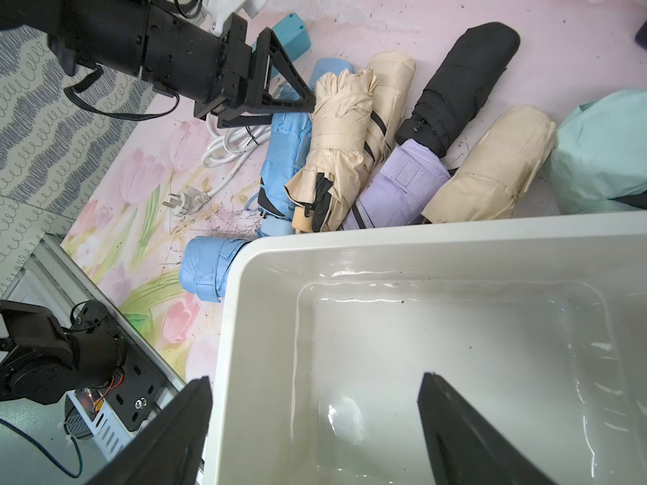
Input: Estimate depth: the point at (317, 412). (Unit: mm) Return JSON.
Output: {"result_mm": 294}
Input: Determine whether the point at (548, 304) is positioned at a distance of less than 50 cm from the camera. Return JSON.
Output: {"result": true}
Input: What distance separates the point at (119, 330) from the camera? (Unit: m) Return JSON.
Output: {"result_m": 0.385}
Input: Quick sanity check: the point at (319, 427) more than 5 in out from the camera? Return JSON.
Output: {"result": true}
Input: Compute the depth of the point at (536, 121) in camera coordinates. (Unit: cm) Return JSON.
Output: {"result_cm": 25.6}
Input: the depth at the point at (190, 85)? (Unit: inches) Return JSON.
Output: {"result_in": 9.3}
